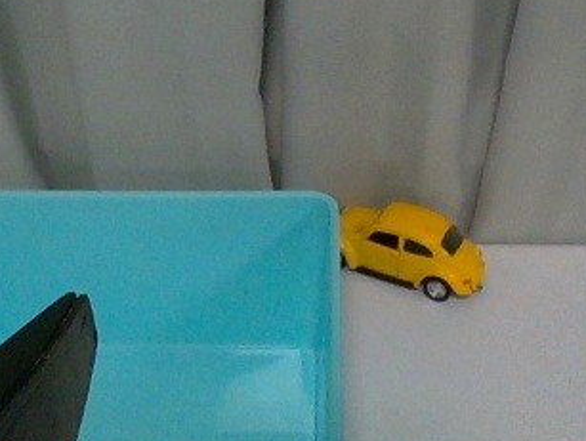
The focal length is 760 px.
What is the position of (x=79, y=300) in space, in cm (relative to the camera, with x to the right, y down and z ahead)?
(-2.7, 1.0, 10.0)

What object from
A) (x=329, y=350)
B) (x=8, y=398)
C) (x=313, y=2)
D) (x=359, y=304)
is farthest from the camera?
(x=359, y=304)

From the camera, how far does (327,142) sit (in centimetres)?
45.9

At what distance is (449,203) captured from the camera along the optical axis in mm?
494

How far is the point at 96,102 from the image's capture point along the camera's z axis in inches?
17.38

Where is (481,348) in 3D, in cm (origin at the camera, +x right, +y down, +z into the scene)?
(10.9, 7.3, 44.7)

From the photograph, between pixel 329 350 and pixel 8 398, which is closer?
pixel 8 398

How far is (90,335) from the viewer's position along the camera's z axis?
105 mm

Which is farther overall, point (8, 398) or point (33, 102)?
point (33, 102)

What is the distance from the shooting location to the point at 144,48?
1.360ft

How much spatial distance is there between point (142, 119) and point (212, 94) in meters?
0.05

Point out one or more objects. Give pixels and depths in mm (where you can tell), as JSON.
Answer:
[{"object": "yellow beetle toy", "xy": [415, 252], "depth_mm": 457}, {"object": "teal bin", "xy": [189, 214]}]

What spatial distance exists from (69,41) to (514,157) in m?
0.27

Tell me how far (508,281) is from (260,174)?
174mm

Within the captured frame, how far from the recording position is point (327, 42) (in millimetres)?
412

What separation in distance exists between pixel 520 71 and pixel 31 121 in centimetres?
29.1

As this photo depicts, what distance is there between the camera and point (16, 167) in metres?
0.47

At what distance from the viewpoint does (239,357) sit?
0.44 m
